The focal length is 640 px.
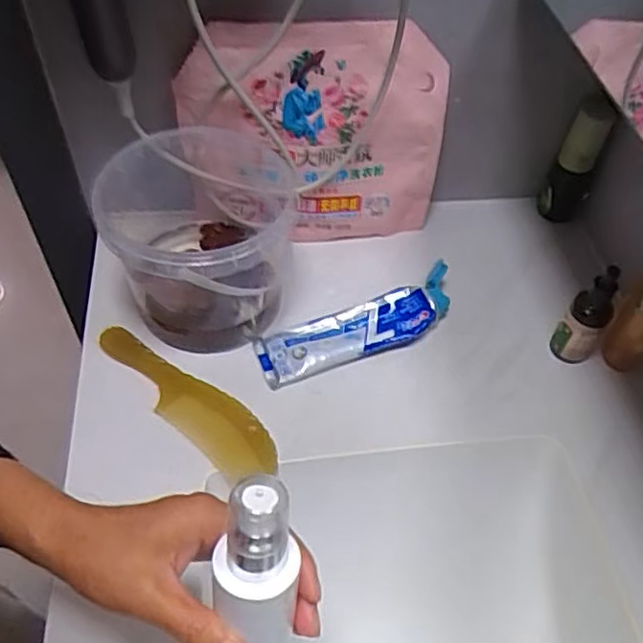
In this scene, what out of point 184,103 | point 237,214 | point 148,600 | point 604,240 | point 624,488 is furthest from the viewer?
point 604,240

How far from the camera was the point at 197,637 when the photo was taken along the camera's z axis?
0.303 meters

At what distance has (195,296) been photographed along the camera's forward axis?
57.8cm

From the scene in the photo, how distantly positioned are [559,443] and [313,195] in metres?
0.324

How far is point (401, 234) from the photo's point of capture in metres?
0.698

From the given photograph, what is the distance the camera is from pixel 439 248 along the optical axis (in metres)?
0.682

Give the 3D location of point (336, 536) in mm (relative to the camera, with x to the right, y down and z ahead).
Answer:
(14, 193, 573)

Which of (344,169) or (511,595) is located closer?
(511,595)

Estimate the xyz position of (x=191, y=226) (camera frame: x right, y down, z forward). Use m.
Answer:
(-0.130, -0.095, 0.642)

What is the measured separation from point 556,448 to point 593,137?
0.319 m

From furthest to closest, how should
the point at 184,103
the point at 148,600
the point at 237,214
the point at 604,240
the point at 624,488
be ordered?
the point at 604,240 > the point at 237,214 > the point at 184,103 > the point at 624,488 > the point at 148,600

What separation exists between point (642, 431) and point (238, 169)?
0.442 metres

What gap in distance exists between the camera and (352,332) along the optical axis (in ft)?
1.962

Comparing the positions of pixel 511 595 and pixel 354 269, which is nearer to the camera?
pixel 511 595

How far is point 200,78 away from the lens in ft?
1.804

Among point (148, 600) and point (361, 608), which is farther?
point (361, 608)

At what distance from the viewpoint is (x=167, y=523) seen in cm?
32.5

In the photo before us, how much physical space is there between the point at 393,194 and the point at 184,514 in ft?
1.394

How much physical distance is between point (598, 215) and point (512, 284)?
13.8cm

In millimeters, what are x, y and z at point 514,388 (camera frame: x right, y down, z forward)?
(178, 62, 584)

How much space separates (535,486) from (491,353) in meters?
0.134

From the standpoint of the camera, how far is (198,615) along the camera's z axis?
0.305m

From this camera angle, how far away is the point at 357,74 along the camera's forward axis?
56.1cm
